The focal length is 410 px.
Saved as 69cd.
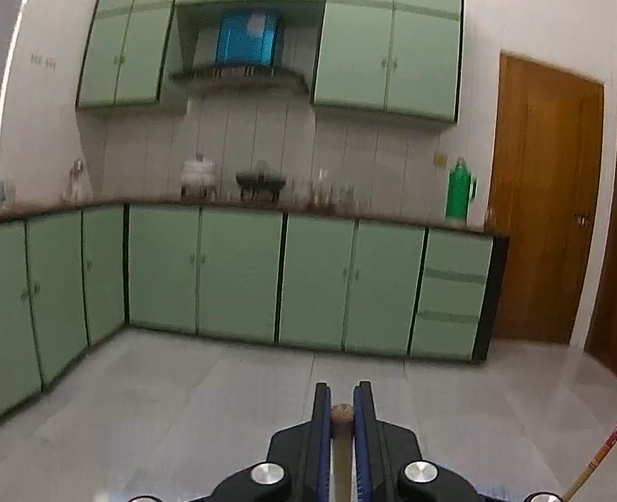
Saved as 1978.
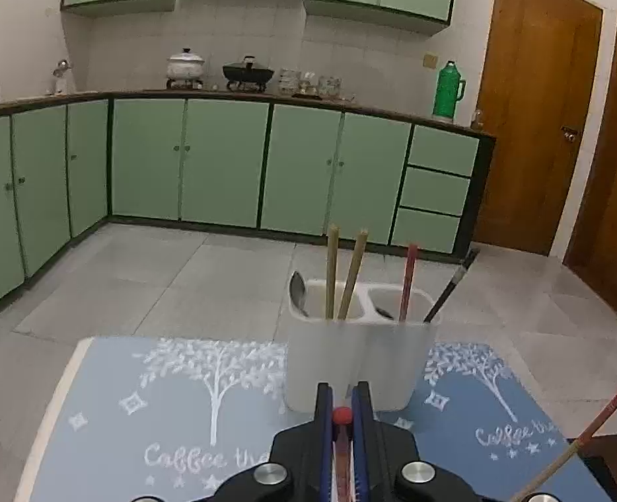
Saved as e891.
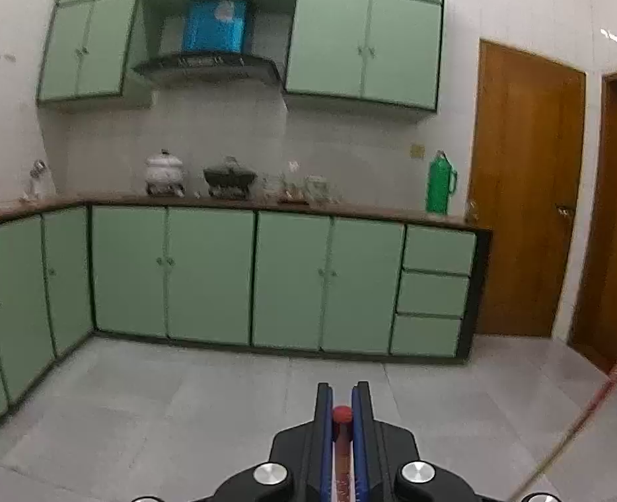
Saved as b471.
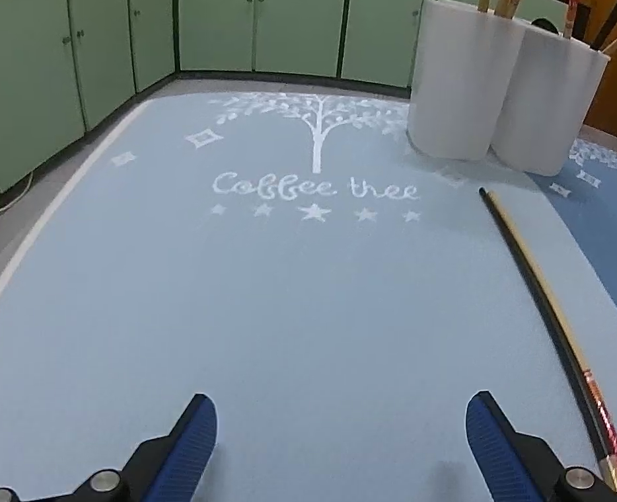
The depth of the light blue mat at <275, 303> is 0.6 feet.
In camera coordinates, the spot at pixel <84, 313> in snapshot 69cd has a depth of 6.0 feet.
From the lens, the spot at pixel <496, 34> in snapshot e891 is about 7.5 feet away.
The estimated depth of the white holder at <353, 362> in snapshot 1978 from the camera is 1.3 feet.
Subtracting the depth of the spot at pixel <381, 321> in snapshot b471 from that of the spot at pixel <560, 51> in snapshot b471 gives 0.2 feet.
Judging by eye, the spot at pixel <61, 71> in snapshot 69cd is 6.6 feet from the camera.
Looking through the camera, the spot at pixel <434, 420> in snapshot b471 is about 0.5 feet away.
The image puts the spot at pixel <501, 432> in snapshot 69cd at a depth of 4.8 feet.
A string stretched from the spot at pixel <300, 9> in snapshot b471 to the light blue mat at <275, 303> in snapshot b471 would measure 6.8 feet.
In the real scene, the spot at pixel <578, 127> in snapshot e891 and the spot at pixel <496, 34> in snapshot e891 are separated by 2.9 feet, point to point.
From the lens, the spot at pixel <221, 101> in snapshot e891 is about 7.9 feet away.
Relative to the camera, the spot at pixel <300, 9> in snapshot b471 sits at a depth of 6.0 feet.
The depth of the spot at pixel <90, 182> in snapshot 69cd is 8.4 feet.
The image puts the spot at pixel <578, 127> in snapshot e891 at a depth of 7.8 feet.
